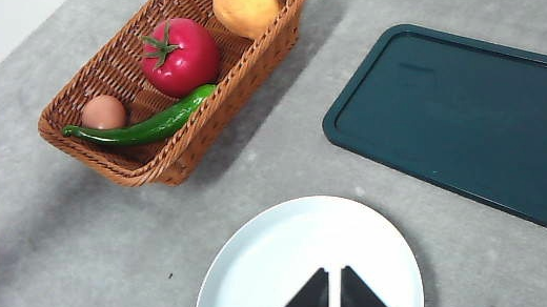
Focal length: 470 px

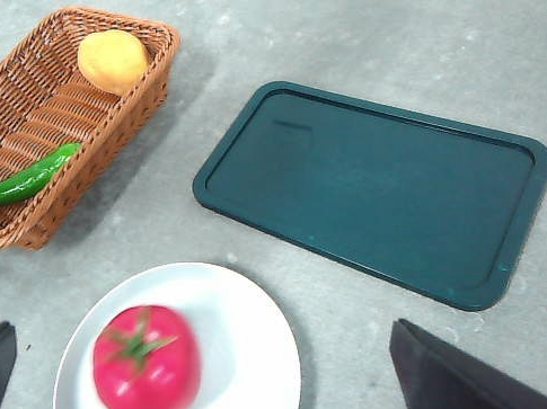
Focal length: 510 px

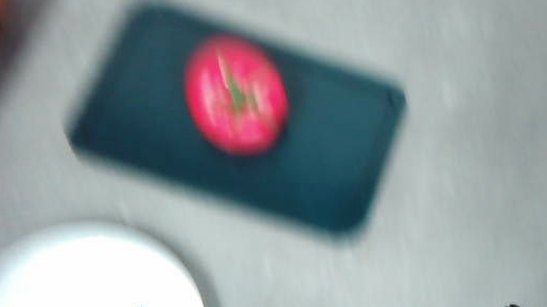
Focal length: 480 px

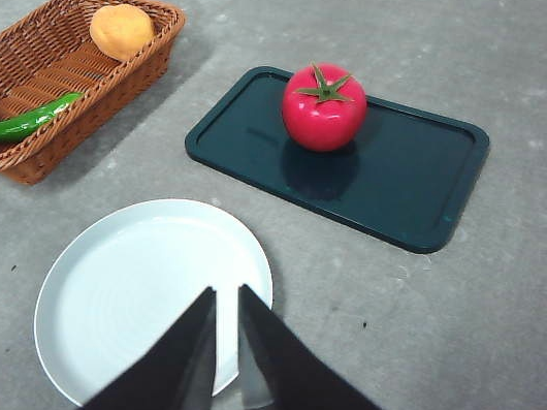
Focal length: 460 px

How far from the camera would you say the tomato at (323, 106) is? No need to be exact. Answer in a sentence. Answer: Relative to the camera, the tomato at (323, 106) sits at a depth of 41 cm.
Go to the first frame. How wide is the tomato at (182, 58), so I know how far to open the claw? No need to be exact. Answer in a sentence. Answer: The physical width of the tomato at (182, 58) comes out to 8 cm.
